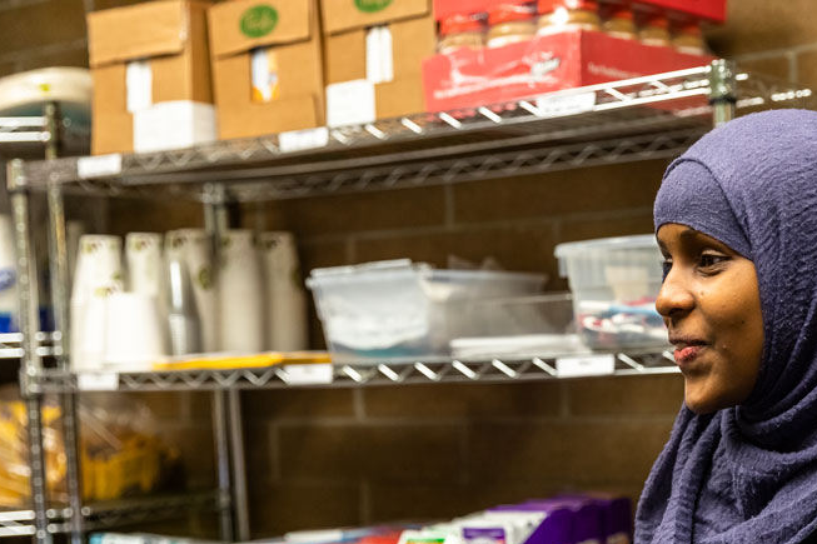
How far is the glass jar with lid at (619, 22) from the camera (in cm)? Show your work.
Endpoints: (602, 27), (637, 27)
True size ~ 5.7 cm
Size in pixels = 637 - 602 = 35 px
Focal length ~ 1280 px
Depth = focal length * true size / size in pixels = 1280 * 5.7 / 35 = 208.5 cm
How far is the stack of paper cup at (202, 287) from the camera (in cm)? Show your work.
Endpoints: (183, 228), (204, 352)
True size ~ 26.6 cm
Size in pixels = sqrt((204 - 183)**2 + (352 - 228)**2) = 126 px
Depth = focal length * true size / size in pixels = 1280 * 26.6 / 126 = 270.2 cm
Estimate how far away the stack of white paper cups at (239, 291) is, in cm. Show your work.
Endpoints: (238, 229), (243, 354)
True size ~ 26.4 cm
Size in pixels = sqrt((243 - 238)**2 + (354 - 229)**2) = 125 px
Depth = focal length * true size / size in pixels = 1280 * 26.4 / 125 = 270.3 cm
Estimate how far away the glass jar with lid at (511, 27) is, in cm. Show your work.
Endpoints: (487, 24), (536, 24)
True size ~ 8.1 cm
Size in pixels = 536 - 487 = 49 px
Depth = focal length * true size / size in pixels = 1280 * 8.1 / 49 = 211.6 cm
